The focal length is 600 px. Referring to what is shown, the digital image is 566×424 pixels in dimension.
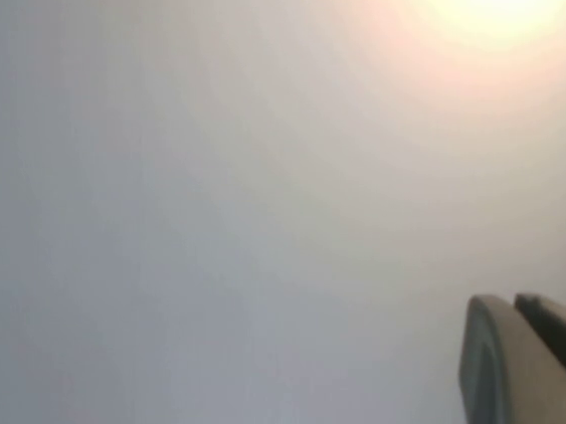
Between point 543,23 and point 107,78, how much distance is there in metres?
0.48

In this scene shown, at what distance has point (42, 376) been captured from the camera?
0.66 metres

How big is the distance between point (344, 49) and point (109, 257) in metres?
0.34

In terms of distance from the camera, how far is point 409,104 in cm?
68.4

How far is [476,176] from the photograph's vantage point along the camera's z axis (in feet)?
2.29

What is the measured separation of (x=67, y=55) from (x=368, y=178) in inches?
13.83

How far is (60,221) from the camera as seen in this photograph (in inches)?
25.76

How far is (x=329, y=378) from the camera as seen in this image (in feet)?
2.28

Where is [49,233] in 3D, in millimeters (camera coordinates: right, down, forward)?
(-252, 23, 654)

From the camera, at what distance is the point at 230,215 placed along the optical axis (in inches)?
26.45

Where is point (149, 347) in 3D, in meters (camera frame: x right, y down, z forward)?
(-0.149, 0.151, 0.673)

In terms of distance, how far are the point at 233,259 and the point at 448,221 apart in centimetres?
25.0

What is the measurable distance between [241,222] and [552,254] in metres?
0.36

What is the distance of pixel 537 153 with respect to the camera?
697 millimetres

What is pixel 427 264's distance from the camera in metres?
0.70

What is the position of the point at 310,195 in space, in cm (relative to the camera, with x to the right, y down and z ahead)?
(3.1, -1.9, 68.2)

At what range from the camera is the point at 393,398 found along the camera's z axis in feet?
2.32

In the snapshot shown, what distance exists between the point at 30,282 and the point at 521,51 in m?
0.59
